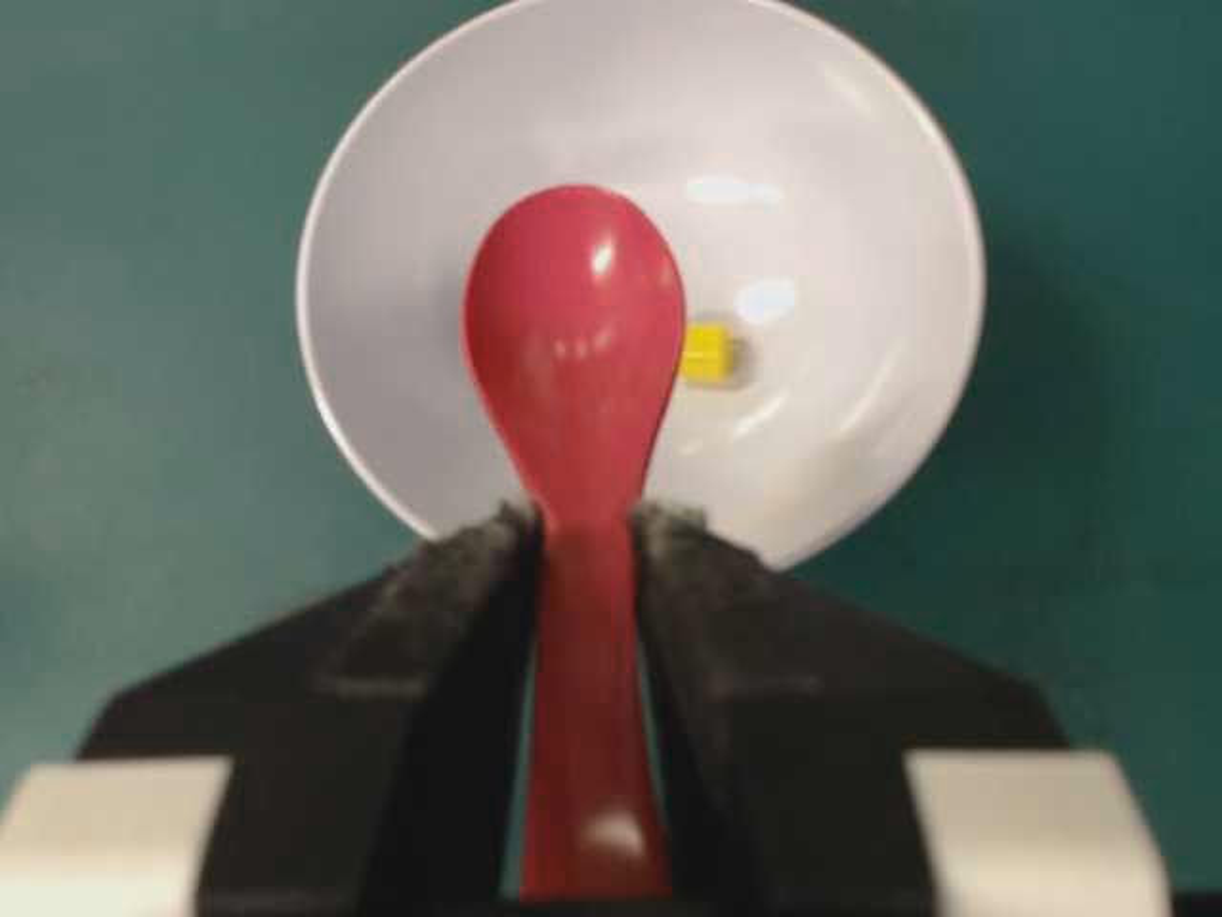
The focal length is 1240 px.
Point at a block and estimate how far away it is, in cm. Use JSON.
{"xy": [709, 354], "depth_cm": 31.0}
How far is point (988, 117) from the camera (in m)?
0.35
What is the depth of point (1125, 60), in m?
0.35
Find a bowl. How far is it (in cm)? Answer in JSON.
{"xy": [841, 232], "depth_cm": 31.8}
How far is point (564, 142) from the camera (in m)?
0.33
